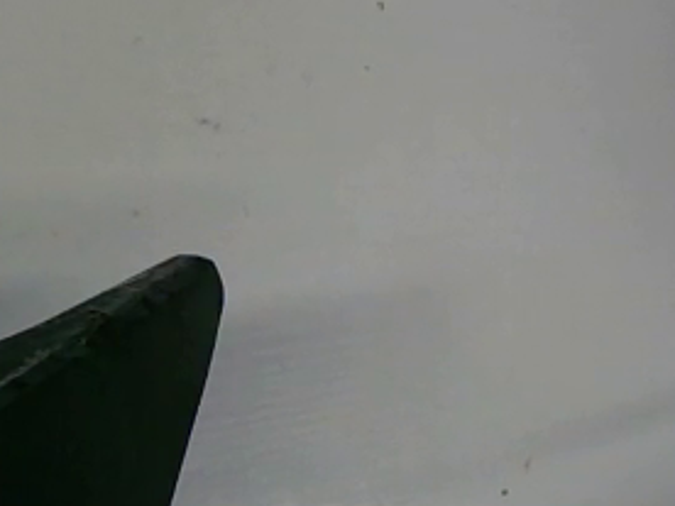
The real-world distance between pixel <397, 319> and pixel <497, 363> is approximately 2.0 inches.
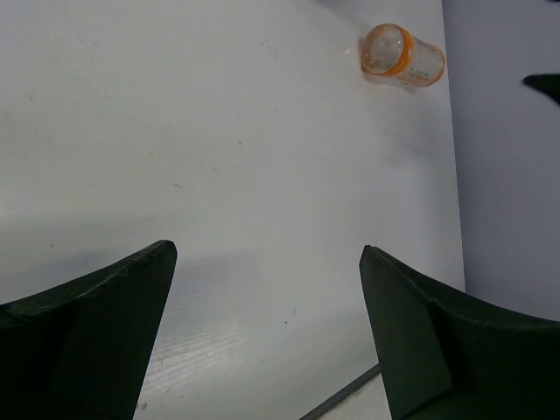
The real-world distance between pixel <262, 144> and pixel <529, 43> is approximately 26.6 inches.
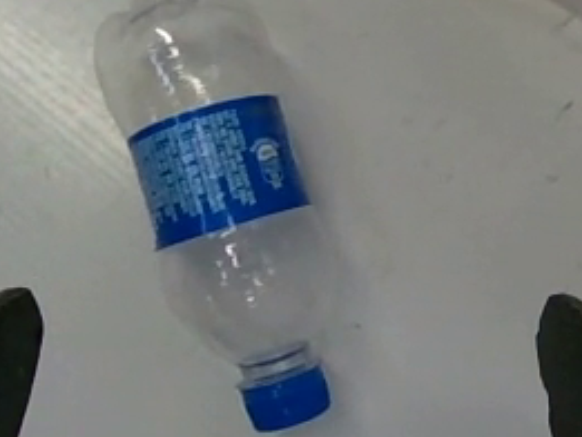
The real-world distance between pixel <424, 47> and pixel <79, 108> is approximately 5.5 inches.
